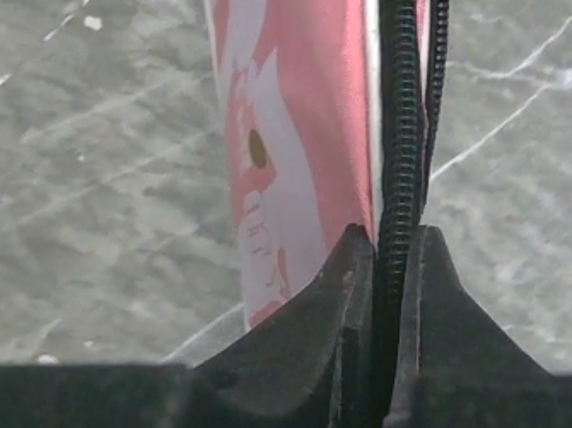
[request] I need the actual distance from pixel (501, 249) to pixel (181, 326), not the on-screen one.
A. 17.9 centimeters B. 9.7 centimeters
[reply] A
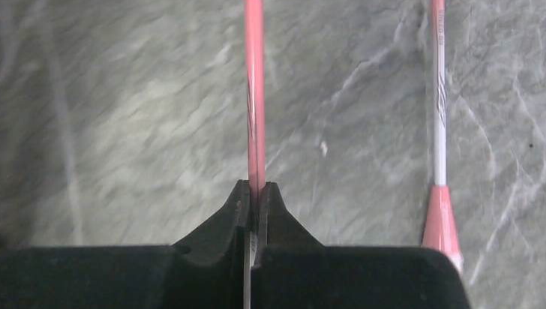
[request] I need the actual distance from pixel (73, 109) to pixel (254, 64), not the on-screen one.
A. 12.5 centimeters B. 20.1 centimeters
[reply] A
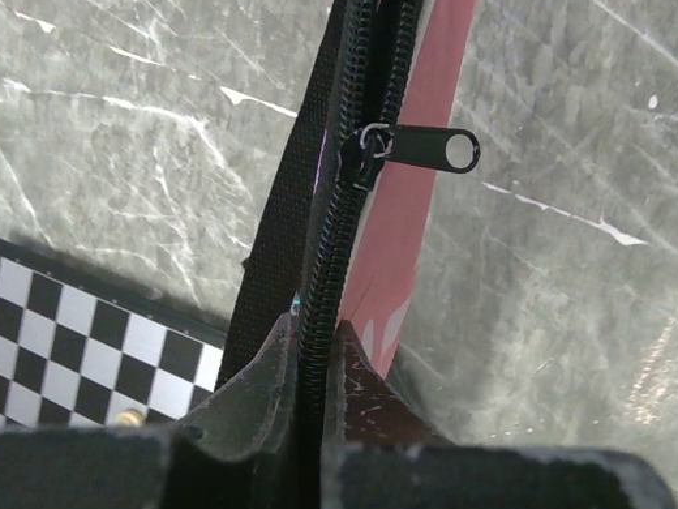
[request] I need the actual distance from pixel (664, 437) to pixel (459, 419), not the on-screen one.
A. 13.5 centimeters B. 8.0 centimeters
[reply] A
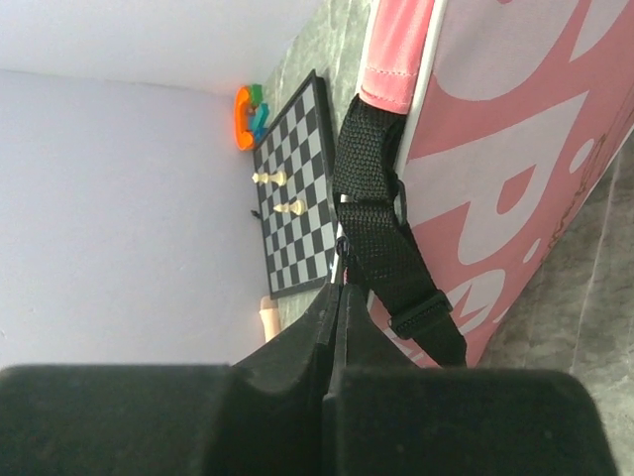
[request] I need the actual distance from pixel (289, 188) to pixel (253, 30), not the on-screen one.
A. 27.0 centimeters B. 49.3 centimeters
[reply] A
